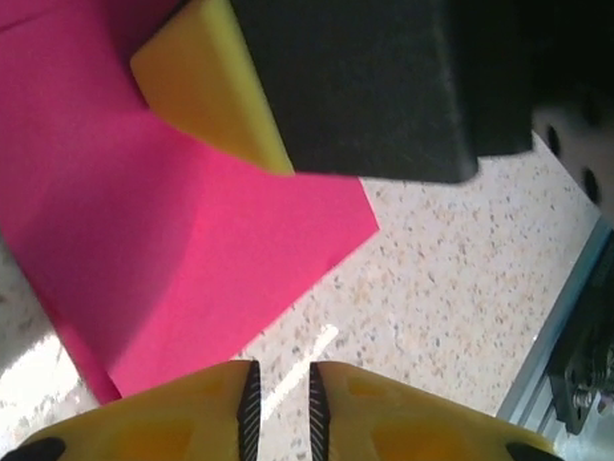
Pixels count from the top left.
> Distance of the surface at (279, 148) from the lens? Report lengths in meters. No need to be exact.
0.09 meters
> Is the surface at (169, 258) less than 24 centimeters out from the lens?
Yes
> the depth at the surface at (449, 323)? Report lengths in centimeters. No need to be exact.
23 centimeters
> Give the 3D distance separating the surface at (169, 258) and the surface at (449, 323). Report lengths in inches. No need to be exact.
6 inches
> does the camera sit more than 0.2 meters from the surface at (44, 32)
No
